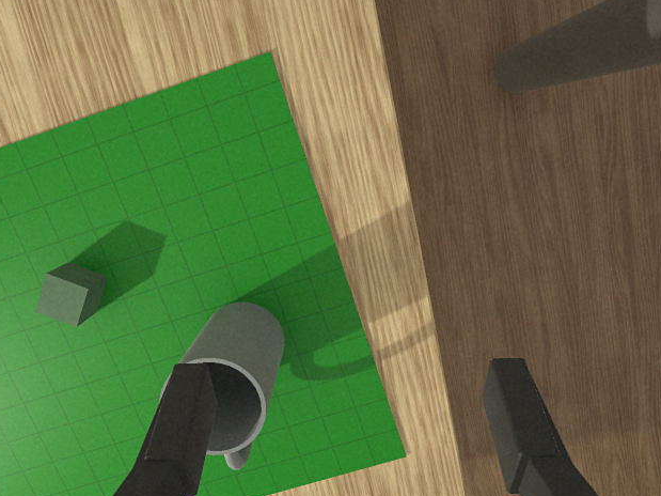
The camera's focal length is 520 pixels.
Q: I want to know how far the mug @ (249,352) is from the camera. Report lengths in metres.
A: 0.36 m
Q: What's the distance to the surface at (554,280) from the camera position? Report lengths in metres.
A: 1.11 m
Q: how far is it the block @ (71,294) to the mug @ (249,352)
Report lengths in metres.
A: 0.16 m
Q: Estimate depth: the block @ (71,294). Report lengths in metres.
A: 0.41 m
